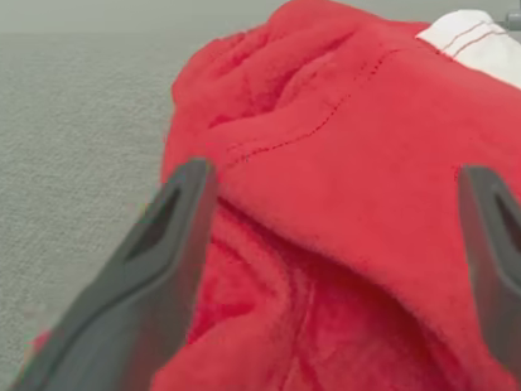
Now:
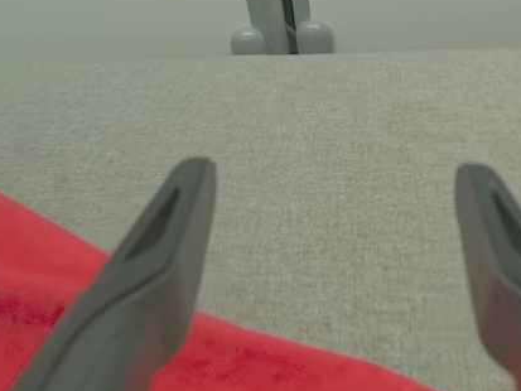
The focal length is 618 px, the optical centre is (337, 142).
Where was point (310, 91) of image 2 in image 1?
out of view
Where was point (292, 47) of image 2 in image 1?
out of view
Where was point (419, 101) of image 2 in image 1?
out of view
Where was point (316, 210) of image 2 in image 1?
out of view
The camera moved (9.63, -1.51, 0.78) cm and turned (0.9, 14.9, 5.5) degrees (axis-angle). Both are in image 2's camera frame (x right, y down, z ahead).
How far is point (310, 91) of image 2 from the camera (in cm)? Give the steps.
Same point in image 1: out of view, so can't triangulate
Estimated depth ~ 32.2 cm
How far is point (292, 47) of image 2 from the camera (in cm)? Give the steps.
Same point in image 1: out of view, so can't triangulate
Estimated depth ~ 68.1 cm
